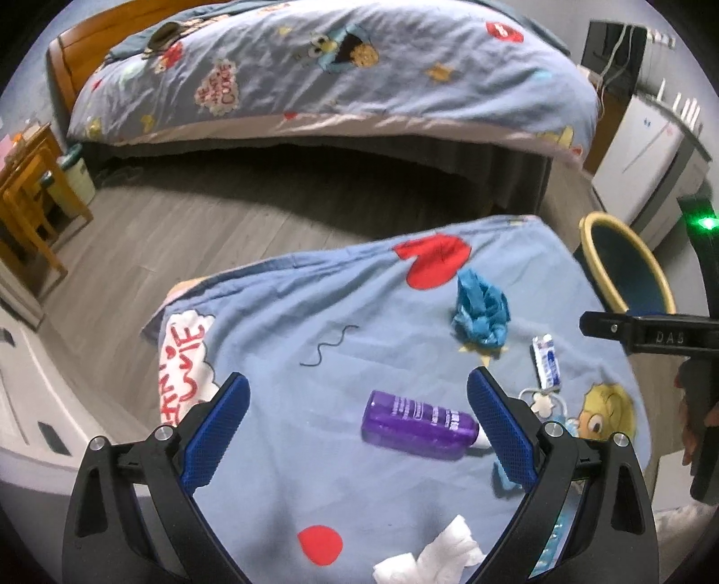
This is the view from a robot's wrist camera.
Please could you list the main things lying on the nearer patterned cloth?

There is a purple bottle, a crumpled blue item, a small white-and-blue packet, a dark piece of string or similar thin strand, a crumpled white tissue and some partly hidden light-blue items.

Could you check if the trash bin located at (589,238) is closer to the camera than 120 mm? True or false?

False

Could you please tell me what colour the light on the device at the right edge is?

The light is glowing green.

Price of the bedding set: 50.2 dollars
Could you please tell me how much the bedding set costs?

50.2 dollars

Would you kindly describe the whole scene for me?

This is a bedroom seen from a gripper with two dark jaws, held over a surface covered in patterned cloth with several small items on it. A bed with matching bedding stands on the far side of a wood-look floor. There is also some wooden furniture at the left and a white appliance-like box at the right.

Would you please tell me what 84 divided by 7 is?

84 divided by 7 is 12.

